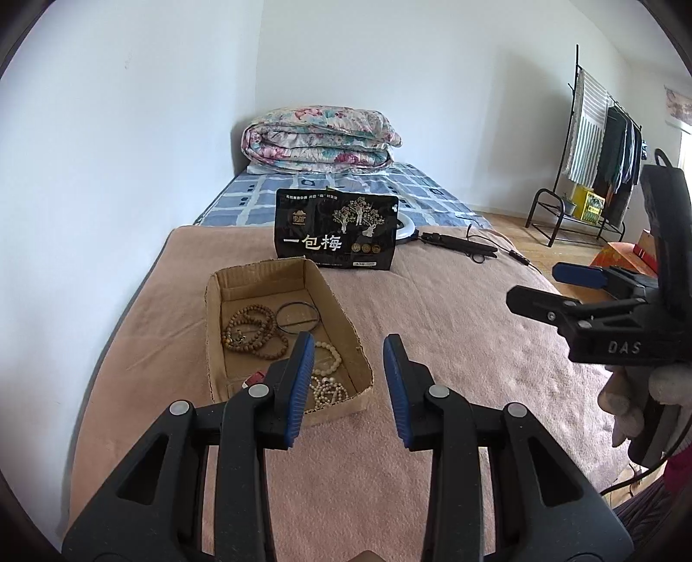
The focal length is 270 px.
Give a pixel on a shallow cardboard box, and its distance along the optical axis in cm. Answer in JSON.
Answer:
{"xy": [216, 303], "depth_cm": 37.7}

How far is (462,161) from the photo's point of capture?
1706 mm

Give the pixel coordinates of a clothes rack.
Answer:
(605, 147)

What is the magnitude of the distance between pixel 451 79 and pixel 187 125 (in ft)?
5.41

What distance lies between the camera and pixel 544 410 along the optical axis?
0.28 m

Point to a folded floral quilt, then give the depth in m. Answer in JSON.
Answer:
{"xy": [320, 141], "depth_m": 1.105}

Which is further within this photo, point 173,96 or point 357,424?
point 173,96

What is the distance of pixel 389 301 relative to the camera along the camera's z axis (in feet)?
1.51

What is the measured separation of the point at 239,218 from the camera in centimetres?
71.8

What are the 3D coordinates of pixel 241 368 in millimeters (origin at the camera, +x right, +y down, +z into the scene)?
(-139, 126, 316)

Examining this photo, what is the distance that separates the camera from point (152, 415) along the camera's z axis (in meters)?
0.23

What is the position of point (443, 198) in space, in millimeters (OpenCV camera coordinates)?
(419, -324, 1079)

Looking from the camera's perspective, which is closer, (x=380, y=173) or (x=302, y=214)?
(x=302, y=214)

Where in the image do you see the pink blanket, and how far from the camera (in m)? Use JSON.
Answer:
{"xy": [432, 337], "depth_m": 0.396}

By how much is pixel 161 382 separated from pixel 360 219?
0.43 meters

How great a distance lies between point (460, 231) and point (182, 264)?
2.416 feet

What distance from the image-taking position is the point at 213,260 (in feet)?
1.69

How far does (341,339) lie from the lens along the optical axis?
1.123ft

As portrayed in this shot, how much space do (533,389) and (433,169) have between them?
1.72 m

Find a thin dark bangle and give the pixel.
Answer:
[297,318]

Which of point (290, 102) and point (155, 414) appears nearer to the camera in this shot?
point (155, 414)

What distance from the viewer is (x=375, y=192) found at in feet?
3.32
